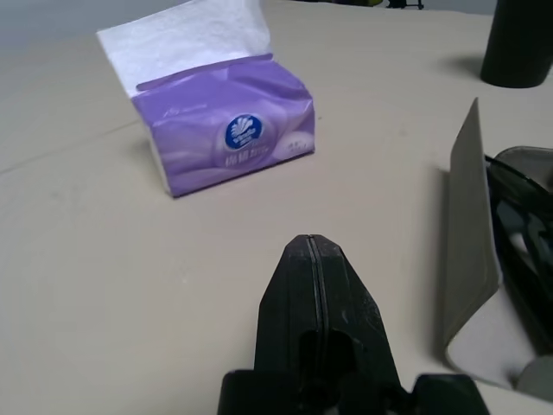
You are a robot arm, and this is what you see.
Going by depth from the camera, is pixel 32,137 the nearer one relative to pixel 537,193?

No.

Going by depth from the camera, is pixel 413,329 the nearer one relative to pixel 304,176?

Yes.

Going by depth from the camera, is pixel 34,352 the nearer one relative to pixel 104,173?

Yes.

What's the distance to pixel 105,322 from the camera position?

The camera depth at pixel 105,322 is 16.5 cm.

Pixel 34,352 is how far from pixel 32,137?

Measured point to point, pixel 32,137 and pixel 34,352 are 27.9 cm apart.

